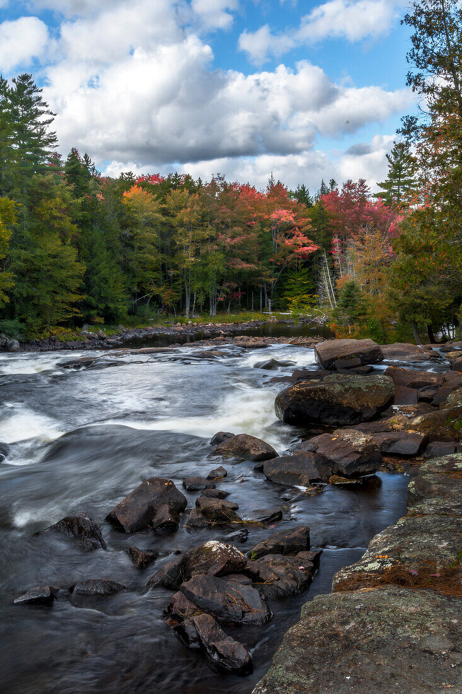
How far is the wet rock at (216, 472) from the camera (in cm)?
747.7
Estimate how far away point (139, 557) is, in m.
4.984
